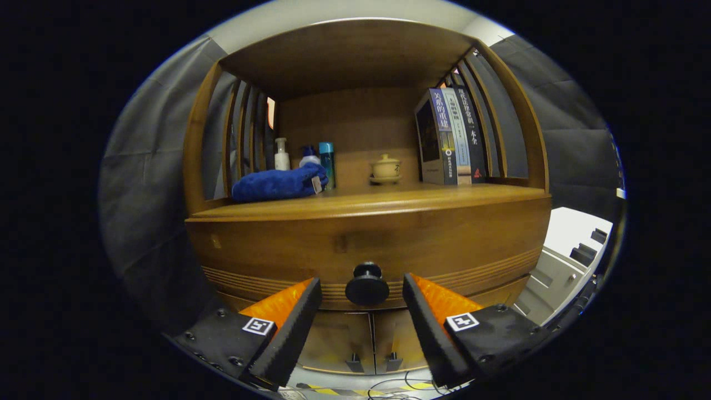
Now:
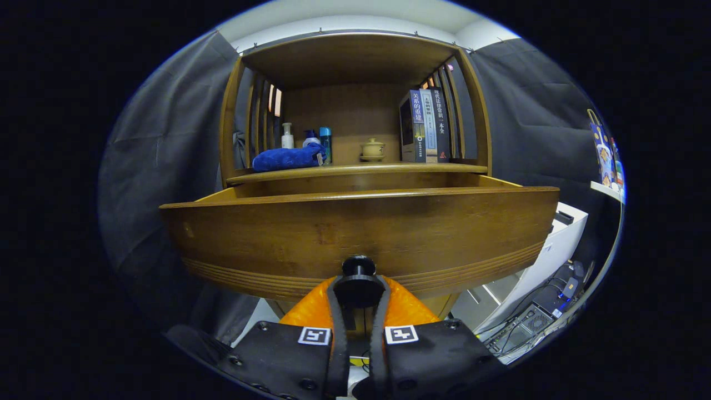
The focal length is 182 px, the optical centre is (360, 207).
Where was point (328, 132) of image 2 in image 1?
[329, 148]
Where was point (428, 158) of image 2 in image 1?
[460, 178]
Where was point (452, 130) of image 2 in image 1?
[487, 139]
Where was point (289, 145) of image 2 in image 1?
[283, 166]
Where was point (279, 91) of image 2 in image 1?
[271, 101]
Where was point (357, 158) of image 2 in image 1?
[367, 181]
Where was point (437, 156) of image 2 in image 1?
[471, 176]
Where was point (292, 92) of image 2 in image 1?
[287, 102]
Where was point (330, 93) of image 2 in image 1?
[331, 101]
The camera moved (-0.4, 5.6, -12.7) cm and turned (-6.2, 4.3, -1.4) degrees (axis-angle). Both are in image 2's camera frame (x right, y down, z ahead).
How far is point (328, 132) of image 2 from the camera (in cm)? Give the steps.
Match in image 1: (329, 148)
Lens distortion: too large to triangulate
Depth by eye ≈ 57.6 cm
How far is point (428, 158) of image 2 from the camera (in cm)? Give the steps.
Match in image 1: (460, 178)
Lens distortion: too large to triangulate
Depth by eye ≈ 46.8 cm
